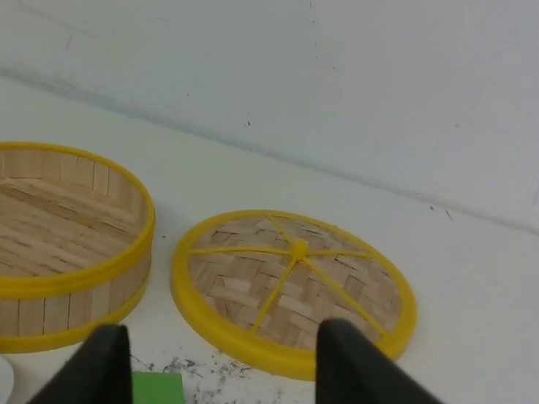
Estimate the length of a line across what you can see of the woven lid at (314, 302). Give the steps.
Actual size ≈ 21.1 cm
Endpoints: (176, 253), (408, 336)
Size in the image = √((408 - 176)² + (336 - 253)²) = 246 px
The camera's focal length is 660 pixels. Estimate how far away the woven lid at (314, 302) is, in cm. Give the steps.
Distance from the camera = focal length × actual size / size in the image = 660 × 21.1 / 246 = 56.6 cm
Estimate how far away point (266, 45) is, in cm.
77.8
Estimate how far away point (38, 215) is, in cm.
61.4
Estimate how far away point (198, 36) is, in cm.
80.6
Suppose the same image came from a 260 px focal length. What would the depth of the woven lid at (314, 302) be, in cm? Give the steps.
Distance from the camera = focal length × actual size / size in the image = 260 × 21.1 / 246 = 22.3 cm
